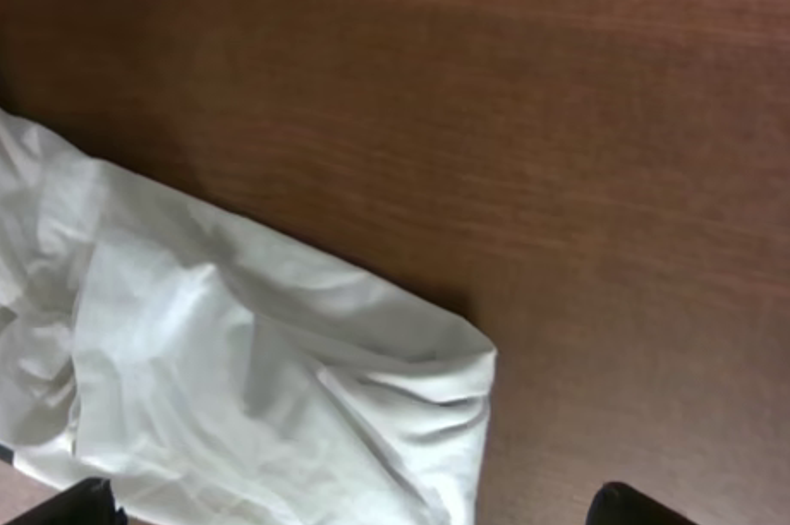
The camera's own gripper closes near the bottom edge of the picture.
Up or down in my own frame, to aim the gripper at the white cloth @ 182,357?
Down
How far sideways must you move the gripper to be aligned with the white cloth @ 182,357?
Left: 3.1 inches
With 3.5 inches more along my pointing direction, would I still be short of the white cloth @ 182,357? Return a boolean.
True
